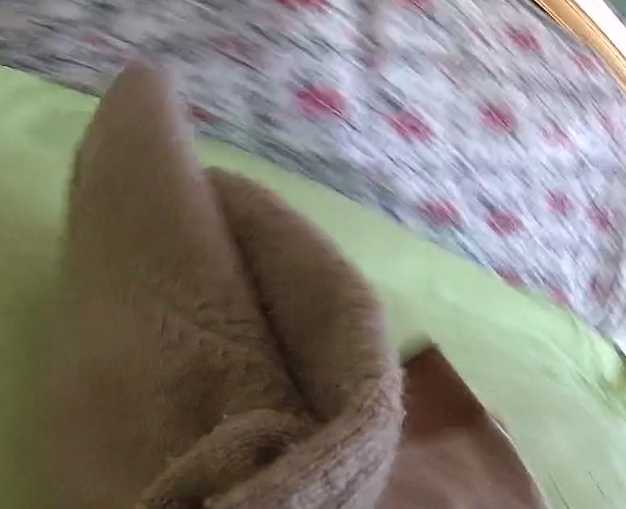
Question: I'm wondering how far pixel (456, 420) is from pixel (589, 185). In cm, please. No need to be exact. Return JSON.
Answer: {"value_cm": 50}

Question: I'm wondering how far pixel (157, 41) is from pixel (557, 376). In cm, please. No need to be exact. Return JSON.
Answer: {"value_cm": 67}

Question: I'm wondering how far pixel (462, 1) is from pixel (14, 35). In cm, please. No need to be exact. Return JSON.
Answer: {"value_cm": 46}

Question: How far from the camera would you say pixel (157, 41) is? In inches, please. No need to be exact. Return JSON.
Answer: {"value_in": 16}

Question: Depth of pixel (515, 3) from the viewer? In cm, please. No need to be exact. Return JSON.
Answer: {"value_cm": 57}

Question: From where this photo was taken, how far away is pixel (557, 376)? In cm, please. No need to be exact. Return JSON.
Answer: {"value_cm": 66}

